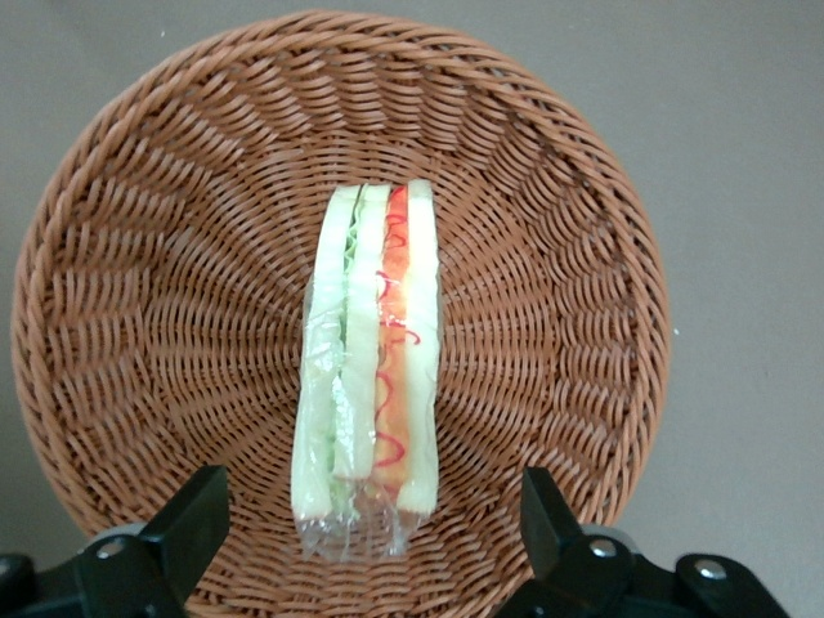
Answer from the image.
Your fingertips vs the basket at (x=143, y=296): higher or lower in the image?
lower

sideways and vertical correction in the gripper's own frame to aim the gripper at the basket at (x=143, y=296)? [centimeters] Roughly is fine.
13 cm to the left, 5 cm up

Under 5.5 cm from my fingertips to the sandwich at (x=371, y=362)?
yes

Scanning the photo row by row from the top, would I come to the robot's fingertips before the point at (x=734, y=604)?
yes

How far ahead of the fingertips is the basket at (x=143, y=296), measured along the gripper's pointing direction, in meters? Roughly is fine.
0.10 m

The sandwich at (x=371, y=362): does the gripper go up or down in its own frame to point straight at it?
up

